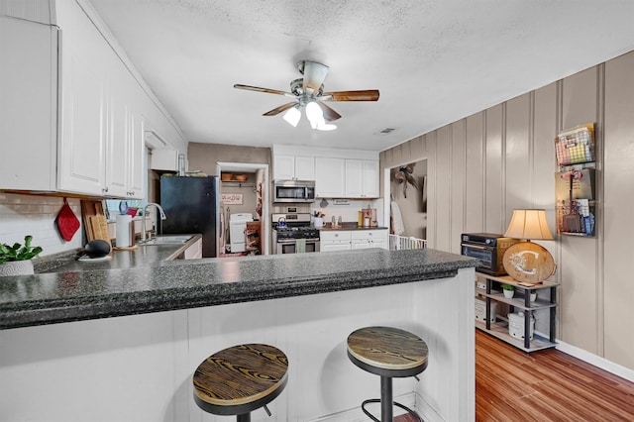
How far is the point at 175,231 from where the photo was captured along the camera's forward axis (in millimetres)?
3498

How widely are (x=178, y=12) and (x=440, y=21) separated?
156cm

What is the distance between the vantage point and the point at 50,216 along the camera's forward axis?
161 cm

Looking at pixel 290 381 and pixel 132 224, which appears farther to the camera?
pixel 132 224

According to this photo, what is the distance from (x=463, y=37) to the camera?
1828 mm

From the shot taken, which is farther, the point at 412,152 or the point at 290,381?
the point at 412,152

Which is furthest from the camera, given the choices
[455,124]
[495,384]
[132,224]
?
[455,124]

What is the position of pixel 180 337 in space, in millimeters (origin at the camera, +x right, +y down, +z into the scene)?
(-524, 486, 1053)

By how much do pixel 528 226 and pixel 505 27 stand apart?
163cm

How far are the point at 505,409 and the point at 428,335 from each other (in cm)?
91

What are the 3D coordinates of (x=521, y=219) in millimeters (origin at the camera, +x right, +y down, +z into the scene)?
(1863, 77, 2490)

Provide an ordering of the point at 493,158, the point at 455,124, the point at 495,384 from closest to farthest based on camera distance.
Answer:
the point at 495,384, the point at 493,158, the point at 455,124

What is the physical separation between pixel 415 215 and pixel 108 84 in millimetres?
5278

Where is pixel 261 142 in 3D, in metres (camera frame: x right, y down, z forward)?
(-0.95, -1.17, 4.66)

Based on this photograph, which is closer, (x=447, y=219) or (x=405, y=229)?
(x=447, y=219)

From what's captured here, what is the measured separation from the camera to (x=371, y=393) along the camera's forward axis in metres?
1.42

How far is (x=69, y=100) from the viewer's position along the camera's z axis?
131cm

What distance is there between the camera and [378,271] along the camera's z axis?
39.6 inches

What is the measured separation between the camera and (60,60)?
1235 millimetres

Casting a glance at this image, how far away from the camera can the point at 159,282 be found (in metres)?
0.83

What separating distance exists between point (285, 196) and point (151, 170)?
210 centimetres

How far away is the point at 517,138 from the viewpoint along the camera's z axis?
2.77m

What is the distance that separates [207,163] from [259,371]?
4405 mm
